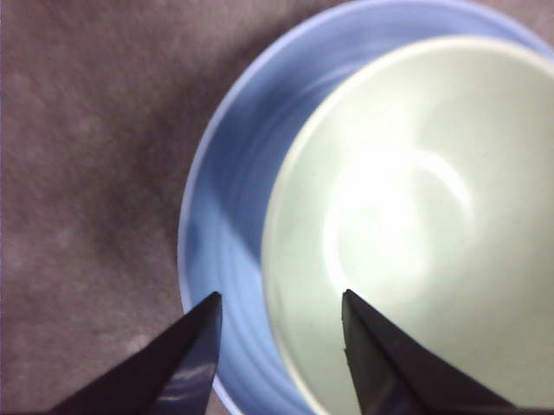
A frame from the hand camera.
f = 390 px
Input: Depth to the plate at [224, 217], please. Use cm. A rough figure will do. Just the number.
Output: 16
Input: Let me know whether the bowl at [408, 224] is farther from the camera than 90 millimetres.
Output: Yes.
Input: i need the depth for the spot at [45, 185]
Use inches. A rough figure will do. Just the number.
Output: 6
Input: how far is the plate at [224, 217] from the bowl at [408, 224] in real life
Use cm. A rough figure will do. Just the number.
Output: 8
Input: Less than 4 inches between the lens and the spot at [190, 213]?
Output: No.
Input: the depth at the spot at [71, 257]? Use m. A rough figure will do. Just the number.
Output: 0.16
